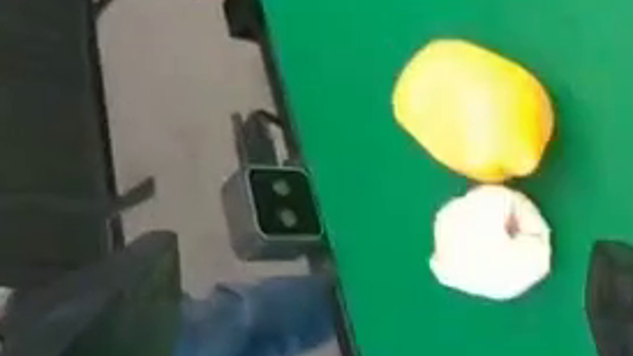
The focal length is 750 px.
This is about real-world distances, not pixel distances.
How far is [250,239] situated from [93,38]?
2.377 metres

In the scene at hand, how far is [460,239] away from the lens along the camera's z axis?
298mm

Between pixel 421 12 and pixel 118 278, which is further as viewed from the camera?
pixel 421 12

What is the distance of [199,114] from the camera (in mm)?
2062

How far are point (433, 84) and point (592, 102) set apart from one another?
65 millimetres

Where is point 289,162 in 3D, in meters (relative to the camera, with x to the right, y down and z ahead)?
(-0.015, -0.009, 0.433)

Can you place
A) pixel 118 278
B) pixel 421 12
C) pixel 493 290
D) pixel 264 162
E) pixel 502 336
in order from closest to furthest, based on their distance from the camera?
pixel 118 278 → pixel 493 290 → pixel 502 336 → pixel 421 12 → pixel 264 162

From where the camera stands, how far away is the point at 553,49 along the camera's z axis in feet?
1.042

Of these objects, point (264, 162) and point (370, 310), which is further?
point (264, 162)

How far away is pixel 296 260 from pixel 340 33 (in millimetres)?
128

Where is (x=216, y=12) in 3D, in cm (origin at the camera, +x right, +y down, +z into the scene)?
(-27.6, -45.4, 204.3)

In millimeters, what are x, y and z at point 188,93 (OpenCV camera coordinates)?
(-362, -239, 2114)

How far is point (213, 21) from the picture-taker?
6.723 feet

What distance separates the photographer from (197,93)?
2.081 metres

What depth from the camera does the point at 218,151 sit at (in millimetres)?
1980

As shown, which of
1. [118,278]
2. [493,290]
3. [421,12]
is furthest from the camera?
[421,12]

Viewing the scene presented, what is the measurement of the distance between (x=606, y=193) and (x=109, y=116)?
91.96 inches

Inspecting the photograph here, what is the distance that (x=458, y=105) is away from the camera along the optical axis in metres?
0.295

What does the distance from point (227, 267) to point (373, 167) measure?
1.561 meters

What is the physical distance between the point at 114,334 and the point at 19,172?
7.508 feet

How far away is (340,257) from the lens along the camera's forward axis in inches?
15.83

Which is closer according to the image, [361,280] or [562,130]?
[562,130]

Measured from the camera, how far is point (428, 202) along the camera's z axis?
0.362 m
